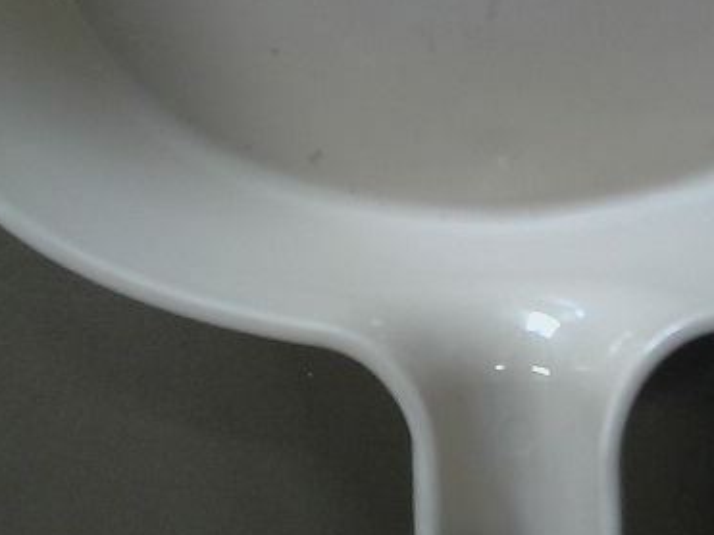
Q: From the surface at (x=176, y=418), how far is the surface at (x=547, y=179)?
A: 0.097 m.
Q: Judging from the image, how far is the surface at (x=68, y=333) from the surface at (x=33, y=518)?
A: 0.044 m.
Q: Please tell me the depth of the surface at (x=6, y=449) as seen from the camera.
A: 0.213 m.
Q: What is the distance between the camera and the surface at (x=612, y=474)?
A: 0.129 m.
